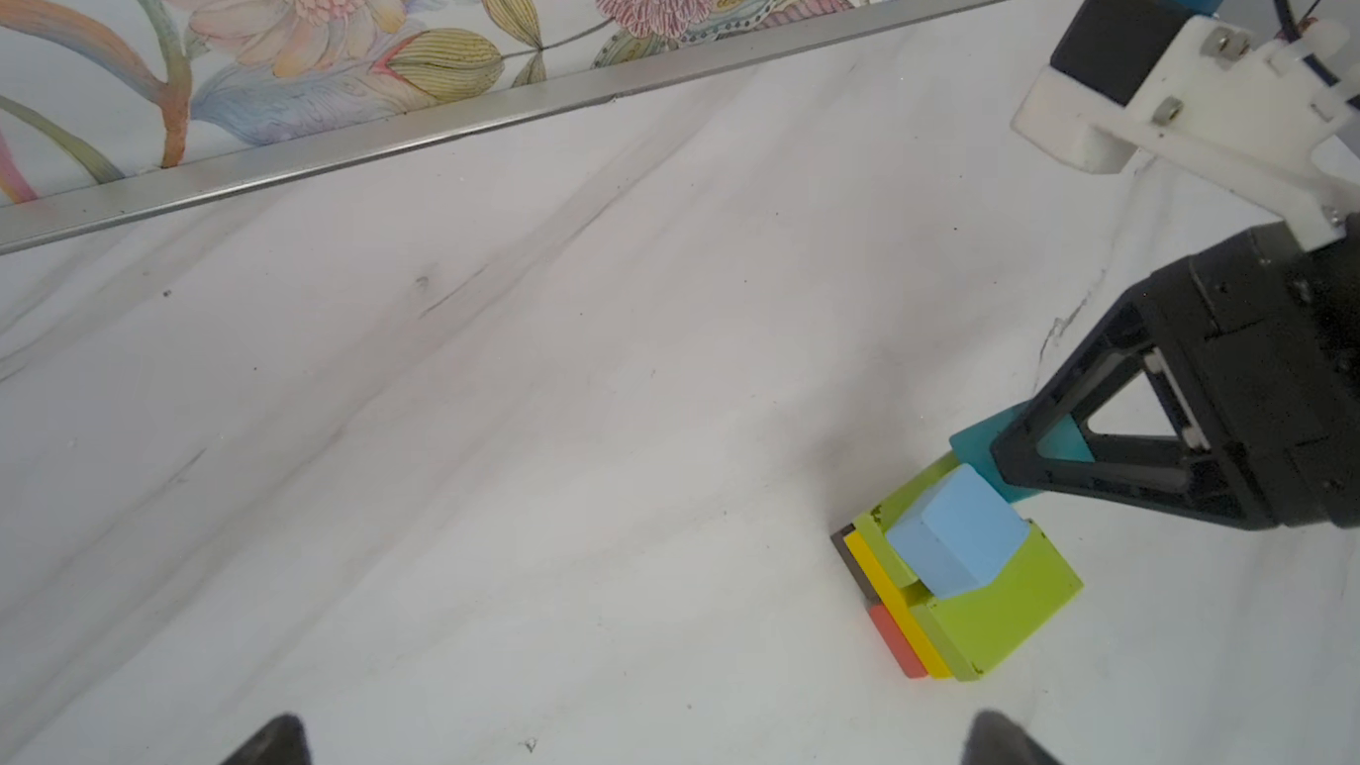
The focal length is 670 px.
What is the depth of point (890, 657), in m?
0.284
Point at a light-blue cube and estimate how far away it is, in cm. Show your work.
Location: (956, 537)
Edges: (918, 574), (1002, 496)
Size in the image = √((1002 − 918)² + (574 − 496)²) = 115 px
True size ≈ 3.9 cm
Distance from the camera = focal length × true size ÷ size in the image = 670 × 3.9 ÷ 115 = 22.7 cm
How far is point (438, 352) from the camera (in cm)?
31.8
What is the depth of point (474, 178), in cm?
36.0
